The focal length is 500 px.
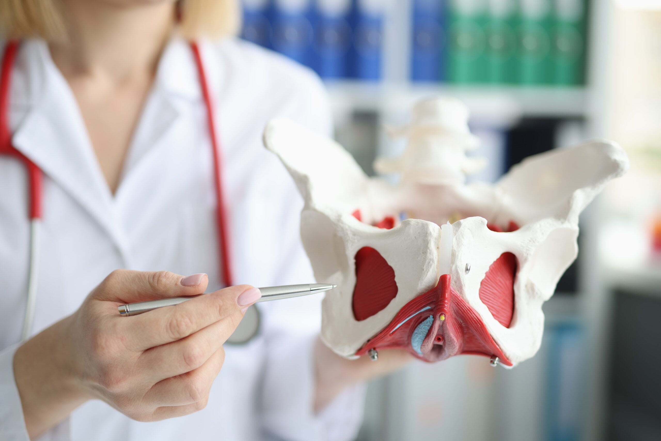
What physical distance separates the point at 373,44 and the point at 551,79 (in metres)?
0.56

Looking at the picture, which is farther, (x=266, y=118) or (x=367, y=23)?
(x=367, y=23)

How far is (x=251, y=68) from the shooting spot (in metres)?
0.91

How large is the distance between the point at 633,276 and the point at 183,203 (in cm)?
136

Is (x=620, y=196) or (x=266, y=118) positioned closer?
(x=266, y=118)

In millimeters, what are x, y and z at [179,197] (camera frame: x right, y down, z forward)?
(-239, -36, 798)

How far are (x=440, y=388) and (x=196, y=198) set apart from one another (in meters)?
1.10

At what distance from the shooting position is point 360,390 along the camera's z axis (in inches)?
34.5

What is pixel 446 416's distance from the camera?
5.20ft

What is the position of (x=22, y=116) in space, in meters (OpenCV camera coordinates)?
(-0.47, -0.16, 0.77)

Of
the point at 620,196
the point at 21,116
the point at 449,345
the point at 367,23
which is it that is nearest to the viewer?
the point at 449,345

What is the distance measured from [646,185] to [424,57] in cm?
115

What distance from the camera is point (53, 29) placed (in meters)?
0.80

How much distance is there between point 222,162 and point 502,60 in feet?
3.56

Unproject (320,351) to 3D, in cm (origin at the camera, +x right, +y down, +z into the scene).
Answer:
(-2, 20, 77)

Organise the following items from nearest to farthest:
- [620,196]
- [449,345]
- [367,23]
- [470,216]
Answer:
[449,345]
[470,216]
[367,23]
[620,196]

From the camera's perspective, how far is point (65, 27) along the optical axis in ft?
2.68

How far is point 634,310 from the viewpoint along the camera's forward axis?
60.0 inches

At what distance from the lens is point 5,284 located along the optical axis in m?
0.70

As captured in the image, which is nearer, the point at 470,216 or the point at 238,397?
the point at 470,216

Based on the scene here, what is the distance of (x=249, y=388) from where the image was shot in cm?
83

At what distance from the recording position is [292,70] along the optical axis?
3.08 feet

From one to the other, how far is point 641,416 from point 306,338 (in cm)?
123
